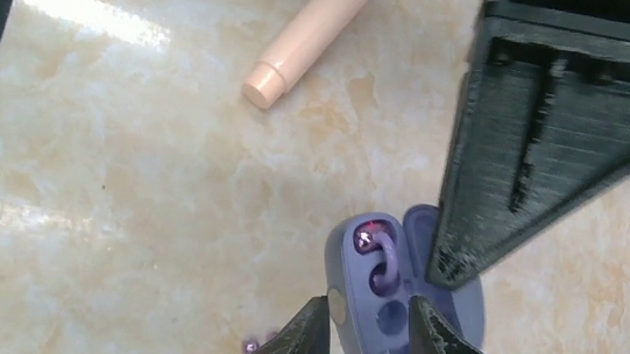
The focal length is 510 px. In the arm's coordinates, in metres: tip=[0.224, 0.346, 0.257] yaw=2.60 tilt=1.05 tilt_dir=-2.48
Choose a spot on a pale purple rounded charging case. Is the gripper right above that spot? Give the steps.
Pale purple rounded charging case: pixel (367, 310)
Spot straight below the gripper: (188, 289)
Offset right in the image: about 0.014 m
Offset up in the image: about -0.001 m
Image right, in the arm's axes = (cos(yaw), sin(yaw)) = (cos(2.60), sin(2.60)) = (-0.857, 0.516)
Image up, in the arm's axes = (-sin(yaw), cos(yaw)) = (-0.516, -0.857)
Move = offset right * image right + offset up * image up = 0.014 * (-0.857, 0.516) + (-0.001) * (-0.516, -0.857) = (-0.011, 0.008) m
Target = tip + move = (0.224, 0.346) + (-0.011, 0.008) = (0.213, 0.354) m
Distance to move = sqrt((-0.011)^2 + 0.008^2) = 0.014 m
Lined up (within 0.02 m)? 0.014 < 0.02, so yes
